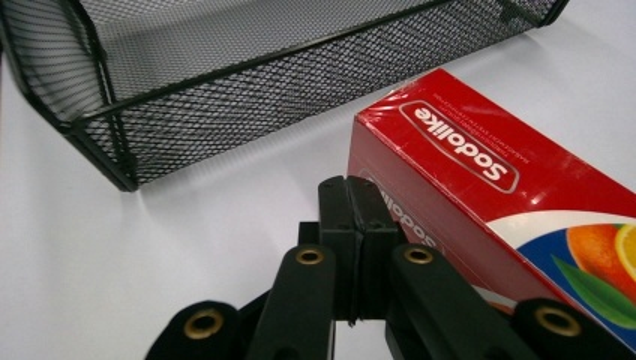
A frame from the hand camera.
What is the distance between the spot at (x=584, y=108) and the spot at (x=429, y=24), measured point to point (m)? About 0.117 meters.
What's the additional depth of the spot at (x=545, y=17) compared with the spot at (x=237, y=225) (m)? Around 0.060 meters, I think.
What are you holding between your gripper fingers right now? Nothing
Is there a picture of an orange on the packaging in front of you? Yes, there is
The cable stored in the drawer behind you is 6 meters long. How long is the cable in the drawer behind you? The cable in the drawer is 6 meters long.
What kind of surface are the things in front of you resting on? A plain white surface
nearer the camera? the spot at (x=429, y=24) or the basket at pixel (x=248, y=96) That would be the basket at pixel (x=248, y=96).
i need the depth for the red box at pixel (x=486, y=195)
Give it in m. That's 0.111 meters.
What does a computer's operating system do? It manages the computer's hardware and lets other programs run on it.
